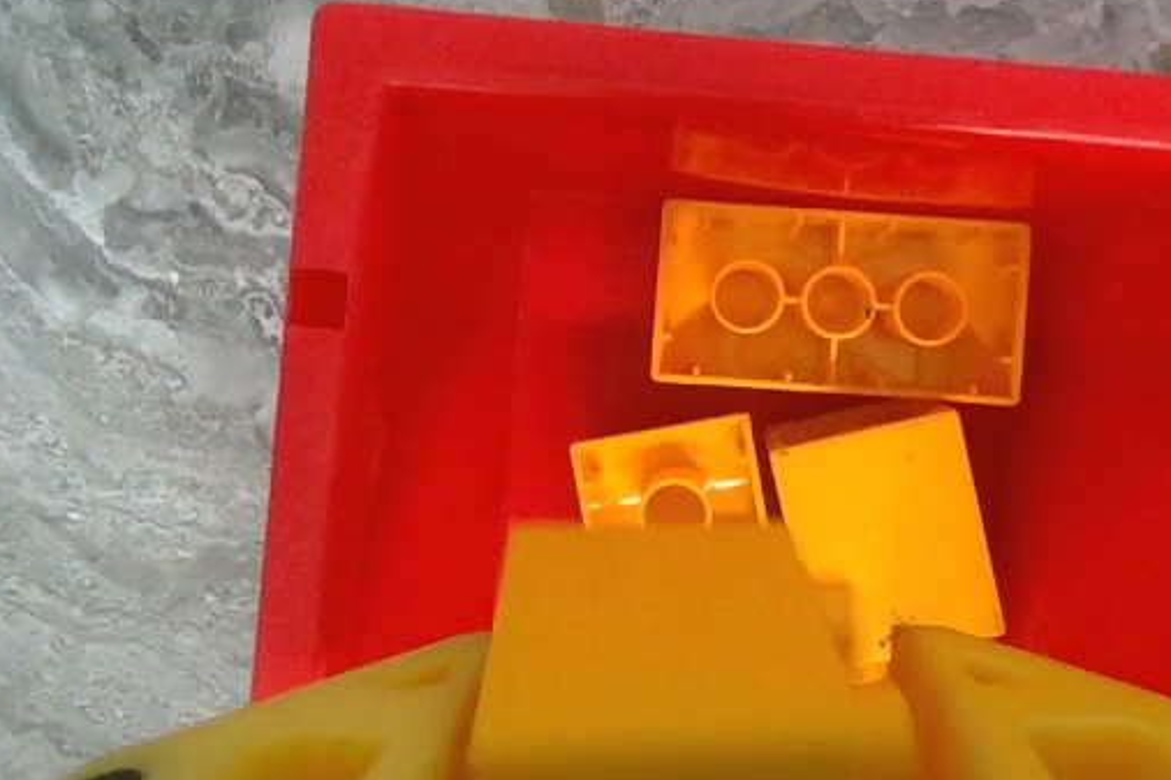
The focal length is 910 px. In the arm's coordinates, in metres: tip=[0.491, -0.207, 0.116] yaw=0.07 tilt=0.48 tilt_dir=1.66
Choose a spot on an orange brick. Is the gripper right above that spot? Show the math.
Orange brick: at (635, 628)
Spot straight below the gripper: (702, 681)
Gap right in the picture ≈ -0.005 m
Gap up in the picture ≈ 0.009 m
Picture right, in the arm's axes = (cos(yaw), sin(yaw)) = (cos(0.07), sin(0.07)) = (0.998, 0.070)
Picture up, in the arm's axes = (-sin(yaw), cos(yaw)) = (-0.070, 0.998)
Move = gap right × picture right + gap up × picture up = -0.005 × (0.998, 0.070) + 0.009 × (-0.070, 0.998) = (-0.006, 0.009) m
Goal = tip + move = (0.491, -0.207) + (-0.006, 0.009) = (0.485, -0.198) m
Length of the move = √((-0.006)² + 0.009²) = 0.011 m
Lined up (within 0.02 m)? 0.011 < 0.02, so yes
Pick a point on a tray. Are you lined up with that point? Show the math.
Tray: at (320, 364)
Spot straight below the gripper: (702, 681)
Gap right in the picture ≈ -0.045 m
Gap up in the picture ≈ 0.032 m
Picture right, in the arm's axes = (cos(yaw), sin(yaw)) = (cos(0.07), sin(0.07)) = (0.998, 0.070)
Picture up, in the arm's axes = (-sin(yaw), cos(yaw)) = (-0.070, 0.998)
Move = gap right × picture right + gap up × picture up = -0.045 × (0.998, 0.070) + 0.032 × (-0.070, 0.998) = (-0.047, 0.029) m
Goal = tip + move = (0.491, -0.207) + (-0.047, 0.029) = (0.444, -0.178) m
Length of the move = √((-0.047)² + 0.029²) = 0.055 m
Lined up (within 0.02 m)? 0.055 ≥ 0.02, so no
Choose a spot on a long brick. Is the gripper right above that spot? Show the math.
Long brick: at (841, 304)
Spot straight below the gripper: (702, 681)
Gap right in the picture ≈ 0.023 m
Gap up in the picture ≈ 0.042 m
Picture right, in the arm's axes = (cos(yaw), sin(yaw)) = (cos(0.07), sin(0.07)) = (0.998, 0.070)
Picture up, in the arm's axes = (-sin(yaw), cos(yaw)) = (-0.070, 0.998)
Move = gap right × picture right + gap up × picture up = 0.023 × (0.998, 0.070) + 0.042 × (-0.070, 0.998) = (0.020, 0.044) m
Goal = tip + move = (0.491, -0.207) + (0.020, 0.044) = (0.511, -0.163) m
Length of the move = √(0.020² + 0.044²) = 0.048 m
Lined up (within 0.02 m)? 0.048 ≥ 0.02, so no
